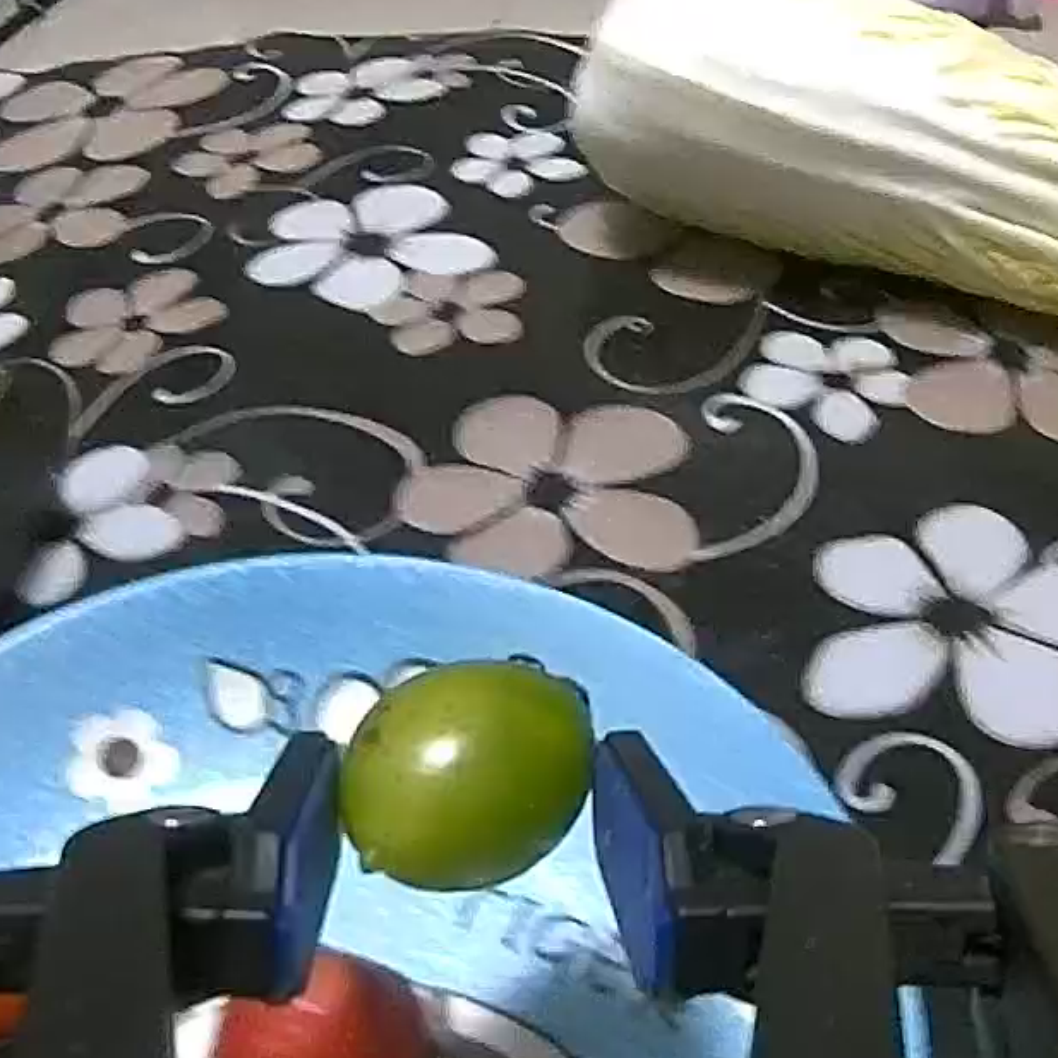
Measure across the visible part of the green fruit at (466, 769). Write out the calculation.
Real span ≈ 2.7 cm
Opposite edges: (466, 662), (466, 890)
Span in pixels = 890 - 662 = 228 px
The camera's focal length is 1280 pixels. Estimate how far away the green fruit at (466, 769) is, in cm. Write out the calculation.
Depth = focal length · real span / span in pixels = 1280 · 2.7 / 228 = 15.2 cm
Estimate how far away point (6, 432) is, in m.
0.298
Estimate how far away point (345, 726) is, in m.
0.250
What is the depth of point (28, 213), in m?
0.459
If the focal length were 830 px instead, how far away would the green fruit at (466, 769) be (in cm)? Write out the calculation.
Depth = focal length · real span / span in pixels = 830 · 2.7 / 228 = 9.8 cm
